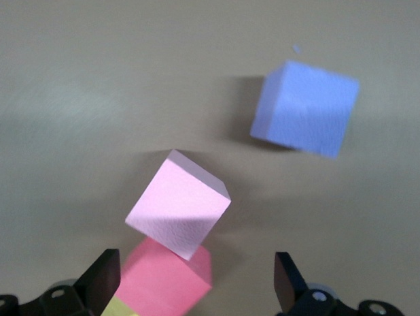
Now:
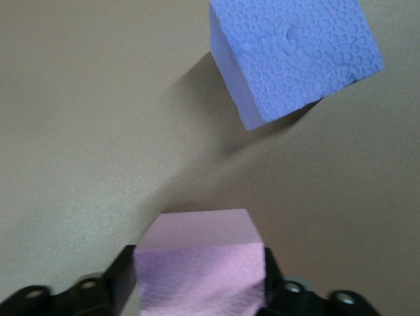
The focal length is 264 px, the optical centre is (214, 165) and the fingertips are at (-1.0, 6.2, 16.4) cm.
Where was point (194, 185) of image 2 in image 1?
[197, 141]
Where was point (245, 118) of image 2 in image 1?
[255, 128]
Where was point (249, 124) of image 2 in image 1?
[254, 132]
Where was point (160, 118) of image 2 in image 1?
[209, 89]
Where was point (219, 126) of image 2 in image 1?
[237, 120]
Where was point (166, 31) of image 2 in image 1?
[251, 44]
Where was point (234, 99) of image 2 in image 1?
[257, 113]
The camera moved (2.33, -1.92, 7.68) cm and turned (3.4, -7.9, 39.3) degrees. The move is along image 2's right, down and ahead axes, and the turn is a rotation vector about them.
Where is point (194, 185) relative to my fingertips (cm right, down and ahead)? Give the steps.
In image 1: (197, 141)
Lens distortion: small
Corrected for the turn = (197, 141) rotated by (-3.4, 7.9, -39.3) degrees = (225, 160)
Disparity in x = 225 - 194 = 31 px
Pixels from centre = 225 - 214 = 11 px
Depth = (focal length · move right - pixels from centre · move ahead) / disparity = (264 · 2.33 - 11 · 7.68) / 31 = (615.12 - 84.48) / 31 = 530.64 / 31 = 17.1 cm
Right of the camera = (x - centre x) · depth / focal length = (194 - 214) · 17.1 / 264 = -1.3 cm
Down from the camera = (y - centre y) · depth / focal length = (185 - 165) · 17.1 / 264 = 1.3 cm
From the fingertips = (right, down, depth) - fingertips = (-1.3, 1.3, 17.1) - (-1.0, 6.2, 16.4) = (-0.3, -4.9, 0.7) cm
Would the fingertips close on that exact spot? no
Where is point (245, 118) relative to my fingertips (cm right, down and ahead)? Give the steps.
In image 1: (255, 128)
Lens distortion: small
Corrected for the turn = (255, 128) rotated by (-3.4, 7.9, -39.3) degrees = (261, 112)
Disparity in x = 261 - 245 = 16 px
Pixels from centre = 261 - 214 = 47 px
Depth = (focal length · move right - pixels from centre · move ahead) / disparity = (264 · 2.33 - 47 · 7.68) / 16 = (615.12 - 360.96) / 16 = 254.16 / 16 = 15.9 cm
Right of the camera = (x - centre x) · depth / focal length = (245 - 214) · 15.9 / 264 = 1.9 cm
Down from the camera = (y - centre y) · depth / focal length = (118 - 165) · 15.9 / 264 = -2.8 cm
From the fingertips = (right, down, depth) - fingertips = (1.9, -2.8, 15.9) - (-1.0, 6.2, 16.4) = (2.9, -9.0, -0.5) cm
Would the fingertips close on that exact spot? no
